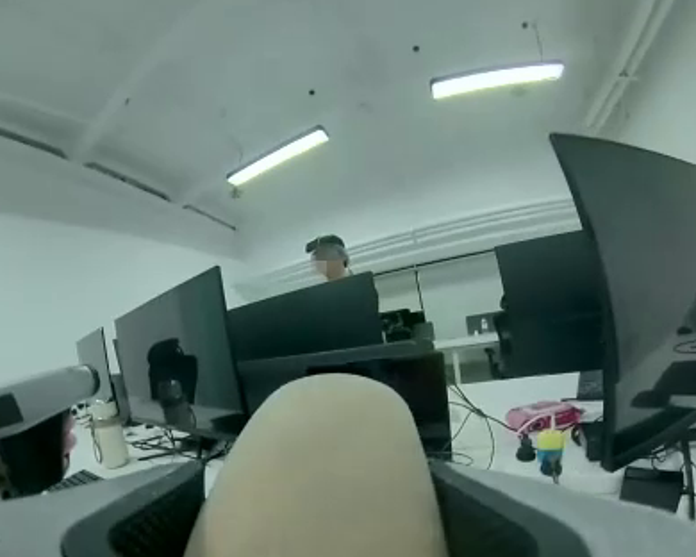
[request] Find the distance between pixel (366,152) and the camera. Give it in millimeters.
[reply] 3527 mm from the camera.
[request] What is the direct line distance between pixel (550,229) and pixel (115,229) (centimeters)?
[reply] It comes to 509.8 cm.
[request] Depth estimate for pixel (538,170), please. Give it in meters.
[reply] 2.908 m, roughly.
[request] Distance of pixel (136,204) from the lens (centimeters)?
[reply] About 285.0 cm.
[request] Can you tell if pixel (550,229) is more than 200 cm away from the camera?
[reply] Yes.
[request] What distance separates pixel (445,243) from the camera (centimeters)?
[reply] It's about 335.8 cm away.
